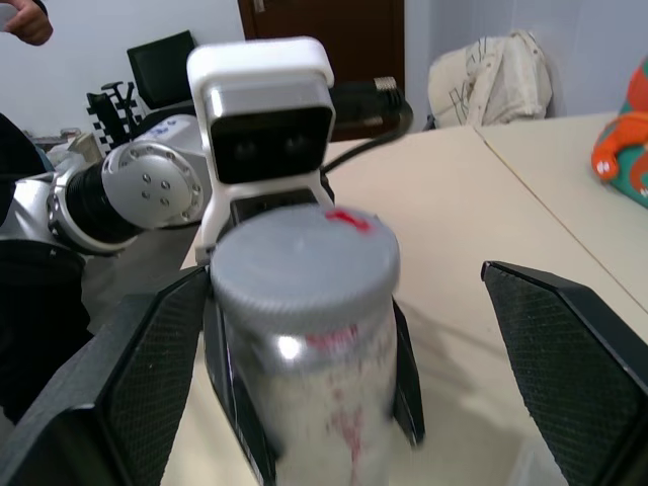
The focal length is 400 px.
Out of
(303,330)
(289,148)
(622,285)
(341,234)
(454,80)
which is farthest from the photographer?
(454,80)

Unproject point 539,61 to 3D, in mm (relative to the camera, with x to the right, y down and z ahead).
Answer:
(547, -442, 983)

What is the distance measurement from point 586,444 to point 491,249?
350mm

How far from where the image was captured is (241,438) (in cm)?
10.5

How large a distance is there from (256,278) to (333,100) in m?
0.09

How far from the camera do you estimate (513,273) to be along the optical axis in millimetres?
89

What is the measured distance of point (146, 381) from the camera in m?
0.07

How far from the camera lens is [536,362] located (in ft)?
0.26

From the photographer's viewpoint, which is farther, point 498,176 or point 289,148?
point 498,176

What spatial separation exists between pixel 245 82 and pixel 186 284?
7.0cm

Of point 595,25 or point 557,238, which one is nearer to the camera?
point 557,238

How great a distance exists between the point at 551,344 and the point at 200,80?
11.3 centimetres

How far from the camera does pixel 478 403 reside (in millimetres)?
264

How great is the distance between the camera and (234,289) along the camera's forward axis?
89 mm

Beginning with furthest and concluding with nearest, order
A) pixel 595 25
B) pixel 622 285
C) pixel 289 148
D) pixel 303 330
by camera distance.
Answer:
pixel 595 25 → pixel 622 285 → pixel 289 148 → pixel 303 330

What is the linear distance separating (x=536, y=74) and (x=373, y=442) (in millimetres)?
1098

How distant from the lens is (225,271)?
3.73 inches

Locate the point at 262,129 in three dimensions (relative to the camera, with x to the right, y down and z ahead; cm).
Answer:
(-1.8, -3.5, 12.8)

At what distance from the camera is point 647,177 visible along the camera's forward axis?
0.41 meters

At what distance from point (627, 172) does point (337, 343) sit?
1.582 feet

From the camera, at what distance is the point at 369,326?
3.61 inches

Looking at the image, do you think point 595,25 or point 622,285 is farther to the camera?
point 595,25

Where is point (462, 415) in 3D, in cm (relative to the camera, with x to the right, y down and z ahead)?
(9.4, 11.5, 25.9)
